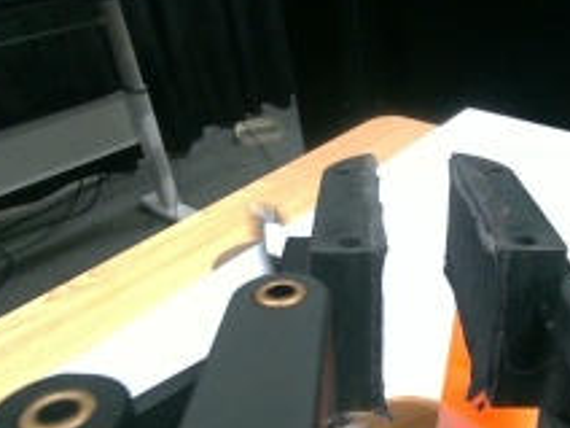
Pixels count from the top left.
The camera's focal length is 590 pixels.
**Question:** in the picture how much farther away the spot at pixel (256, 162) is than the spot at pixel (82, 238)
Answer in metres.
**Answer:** 0.30

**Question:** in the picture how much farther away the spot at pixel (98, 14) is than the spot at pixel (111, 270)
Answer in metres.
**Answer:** 1.21

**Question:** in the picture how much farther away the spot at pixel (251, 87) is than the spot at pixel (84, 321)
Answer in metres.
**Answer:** 1.99

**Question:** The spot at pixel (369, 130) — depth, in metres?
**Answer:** 0.54

